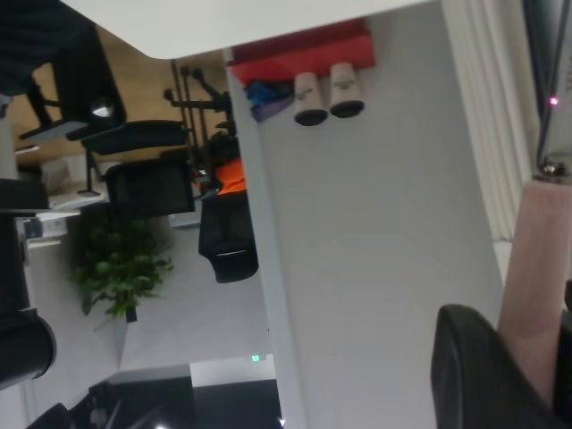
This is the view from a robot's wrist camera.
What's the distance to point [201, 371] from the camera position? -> 4553 mm
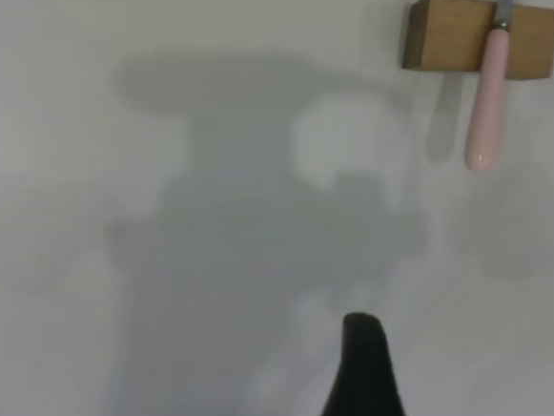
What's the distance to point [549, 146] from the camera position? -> 288 mm
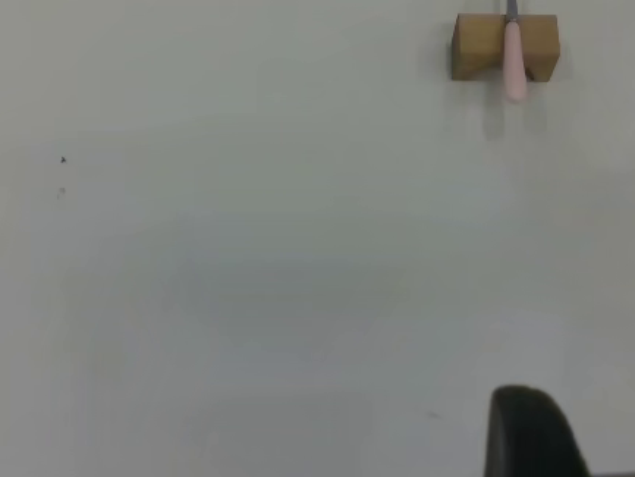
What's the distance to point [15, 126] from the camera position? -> 540 mm
